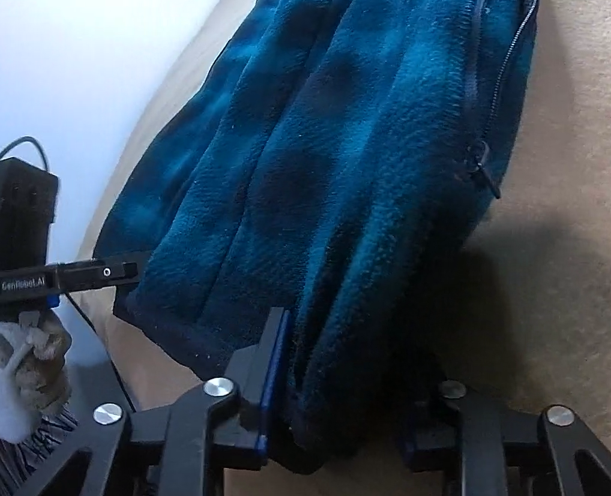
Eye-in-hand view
[INFO] closer to camera (point [491, 90] vs point [575, 417]): point [575, 417]
[INFO] point [136, 441] depth value (m): 0.067
[INFO] point [499, 321] z-depth (m): 0.098
